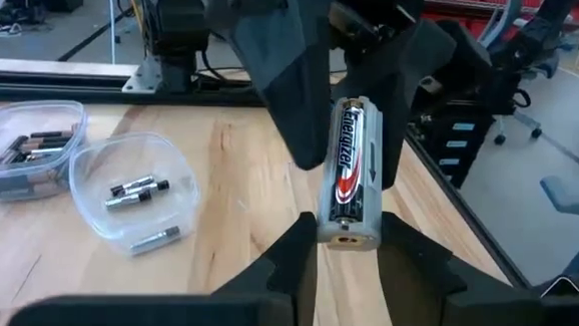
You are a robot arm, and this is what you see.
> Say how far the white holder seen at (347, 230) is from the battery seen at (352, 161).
2.4 centimeters
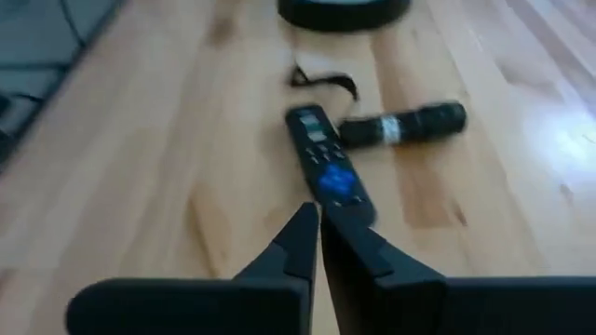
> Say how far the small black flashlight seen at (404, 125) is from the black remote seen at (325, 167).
8.9 centimeters
